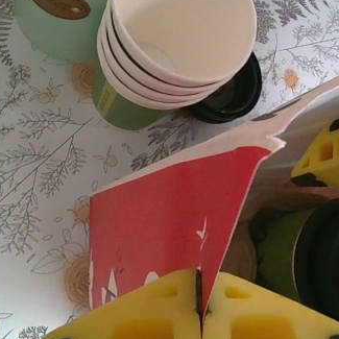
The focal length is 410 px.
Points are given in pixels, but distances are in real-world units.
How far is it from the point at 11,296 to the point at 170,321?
276mm

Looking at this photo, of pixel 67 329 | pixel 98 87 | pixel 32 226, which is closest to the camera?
pixel 67 329

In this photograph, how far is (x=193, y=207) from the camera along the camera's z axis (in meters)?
0.10

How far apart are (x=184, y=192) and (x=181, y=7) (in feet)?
0.69

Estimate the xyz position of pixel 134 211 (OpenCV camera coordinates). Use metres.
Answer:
(-0.012, 0.014, 0.143)

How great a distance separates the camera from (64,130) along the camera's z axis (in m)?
0.35

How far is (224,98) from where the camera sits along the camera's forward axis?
38.2 centimetres

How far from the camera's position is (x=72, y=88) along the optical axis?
14.02 inches

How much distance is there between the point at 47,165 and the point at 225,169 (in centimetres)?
27.7

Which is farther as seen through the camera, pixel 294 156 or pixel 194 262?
pixel 294 156

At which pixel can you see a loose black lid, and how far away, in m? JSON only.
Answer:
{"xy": [234, 91], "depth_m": 0.387}

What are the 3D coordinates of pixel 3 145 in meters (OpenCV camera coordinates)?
(-0.131, -0.019, 0.330)

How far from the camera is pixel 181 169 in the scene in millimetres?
107

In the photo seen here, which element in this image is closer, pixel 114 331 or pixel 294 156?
pixel 114 331

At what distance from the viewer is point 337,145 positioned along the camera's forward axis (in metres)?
0.20

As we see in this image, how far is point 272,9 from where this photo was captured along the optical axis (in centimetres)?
44.8

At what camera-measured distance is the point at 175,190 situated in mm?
109

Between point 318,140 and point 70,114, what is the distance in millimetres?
217
